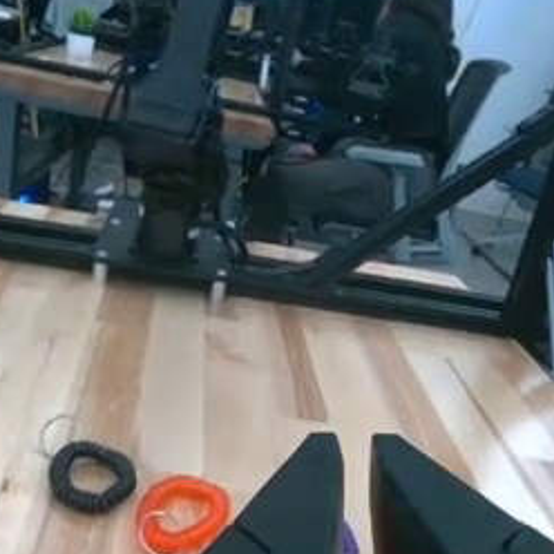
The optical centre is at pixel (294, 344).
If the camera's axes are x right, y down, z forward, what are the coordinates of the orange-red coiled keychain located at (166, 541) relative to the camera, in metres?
(-0.062, 0.096, 0.351)
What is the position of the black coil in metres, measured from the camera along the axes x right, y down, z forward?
(-0.103, 0.080, 0.362)
